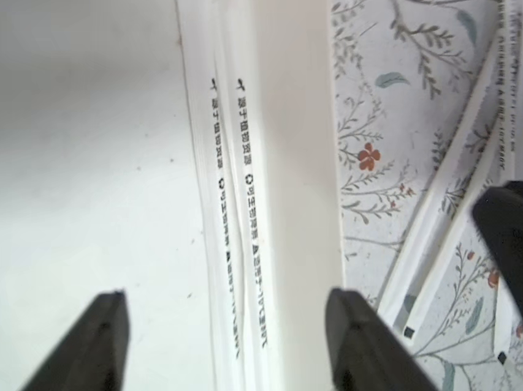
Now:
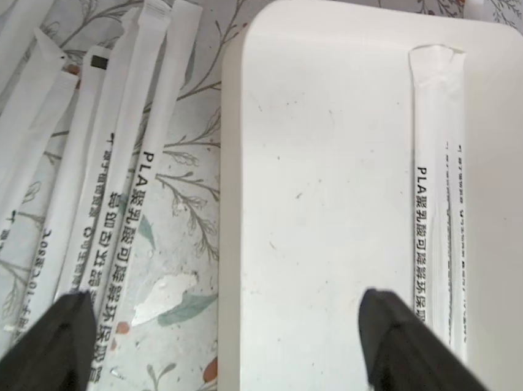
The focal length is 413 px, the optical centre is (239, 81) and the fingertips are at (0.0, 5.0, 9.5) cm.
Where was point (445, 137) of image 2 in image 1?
[210, 71]
